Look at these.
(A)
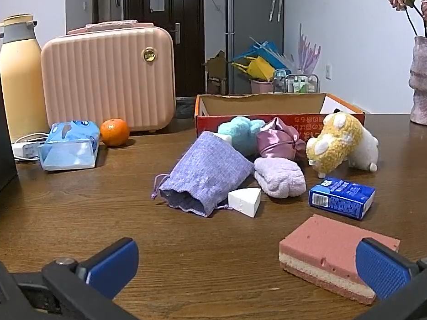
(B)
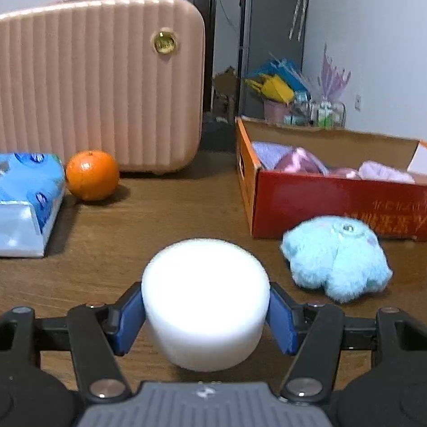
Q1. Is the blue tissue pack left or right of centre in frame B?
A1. left

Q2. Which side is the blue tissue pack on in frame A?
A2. right

